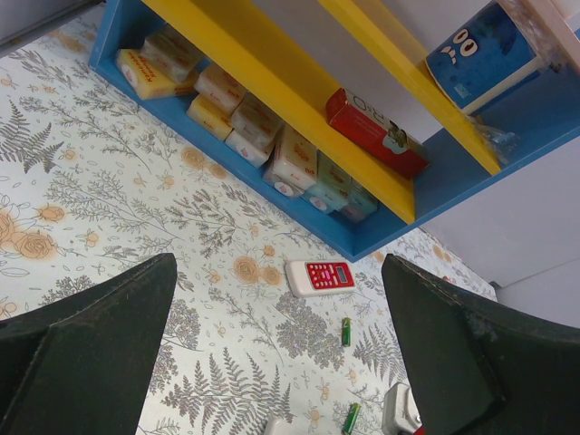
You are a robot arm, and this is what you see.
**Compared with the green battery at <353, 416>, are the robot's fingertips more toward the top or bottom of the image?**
top

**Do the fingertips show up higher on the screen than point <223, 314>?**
yes

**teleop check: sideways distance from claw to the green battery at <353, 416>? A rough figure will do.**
right by 9 cm

